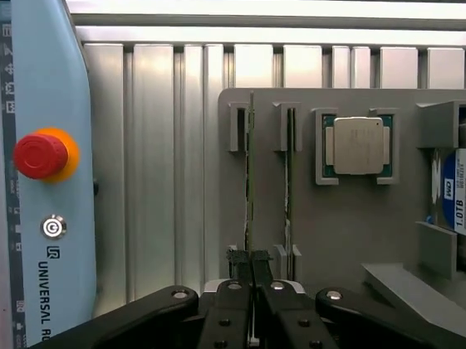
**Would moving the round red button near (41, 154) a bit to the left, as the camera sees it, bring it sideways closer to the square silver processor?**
no

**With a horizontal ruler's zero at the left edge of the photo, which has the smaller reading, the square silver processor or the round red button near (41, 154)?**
the round red button

